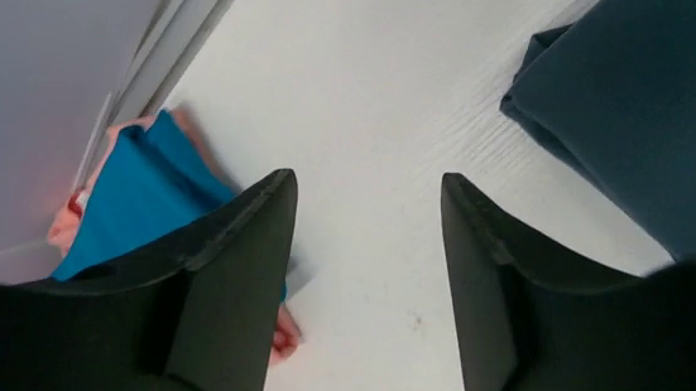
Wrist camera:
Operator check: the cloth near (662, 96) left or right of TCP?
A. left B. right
B. right
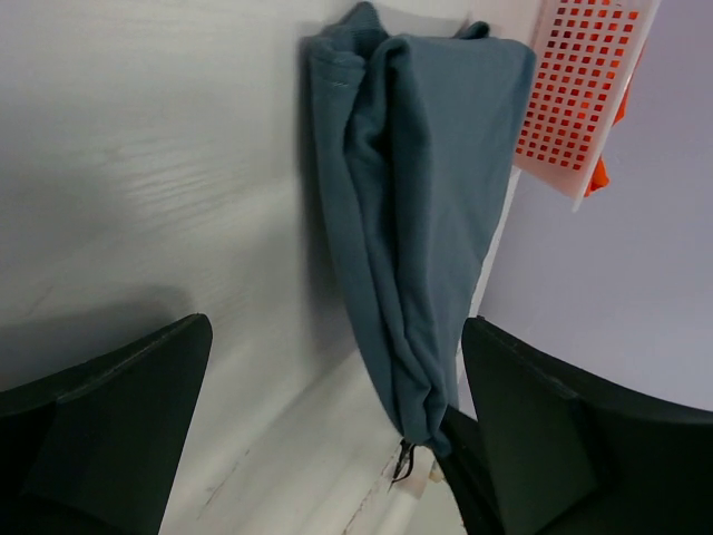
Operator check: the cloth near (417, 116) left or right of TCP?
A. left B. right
B. right
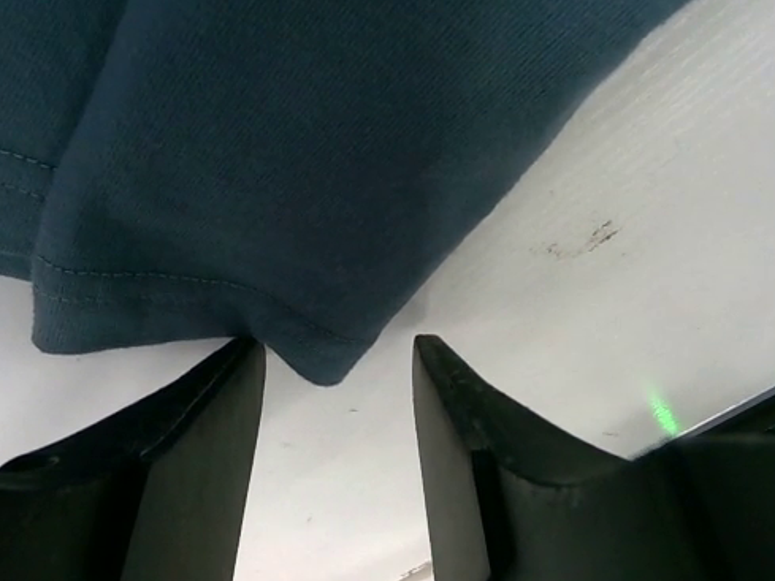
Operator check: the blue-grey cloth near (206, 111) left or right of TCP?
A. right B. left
B. left
